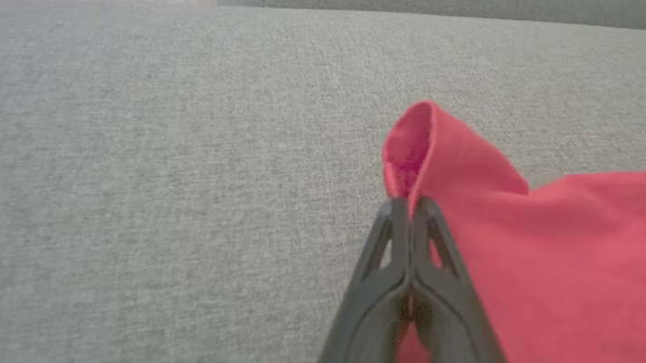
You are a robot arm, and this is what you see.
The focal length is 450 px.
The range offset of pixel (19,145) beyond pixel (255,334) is 1.8 in.
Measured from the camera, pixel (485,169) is 5.6 in away.
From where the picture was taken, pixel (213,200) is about 5.9 in away.
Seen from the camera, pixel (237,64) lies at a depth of 8.0 in.
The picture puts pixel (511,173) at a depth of 5.7 in.
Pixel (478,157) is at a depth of 5.5 in.
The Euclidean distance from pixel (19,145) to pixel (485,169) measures 6.2 in.
